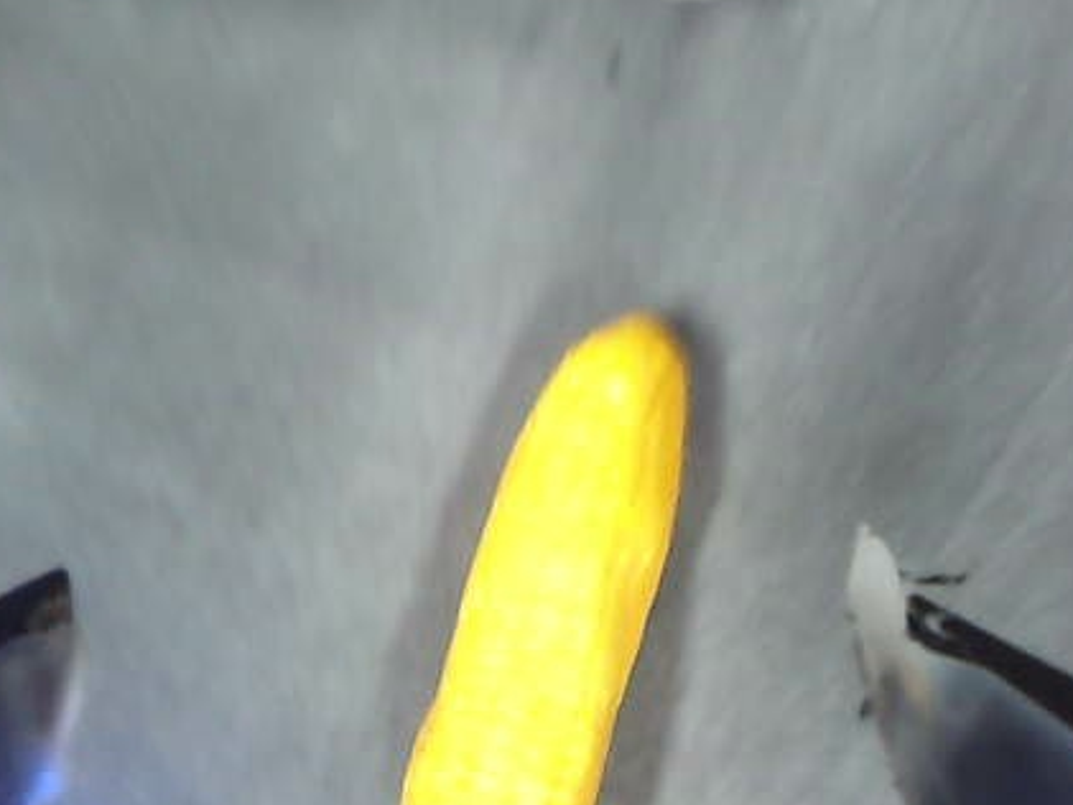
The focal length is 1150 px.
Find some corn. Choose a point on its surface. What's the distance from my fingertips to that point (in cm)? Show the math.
Where the fingertips would meet: at (475, 603), depth ≈ 13.4 cm
Corn: at (559, 617), depth ≈ 23.9 cm
Ahead = object depth - fingertip depth = 23.9 - 13.4 = 10.5 cm
Right of the fingertips ≈ 1.7 cm
Down from the fingertips ≈ 2.3 cm
Total distance = √(ahead² + right² + down²) = √(10.5² + 1.7² + 2.3²) = 10.9 cm
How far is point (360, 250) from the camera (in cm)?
30.8
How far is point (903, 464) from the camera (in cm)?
25.8
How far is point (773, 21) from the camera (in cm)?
29.0
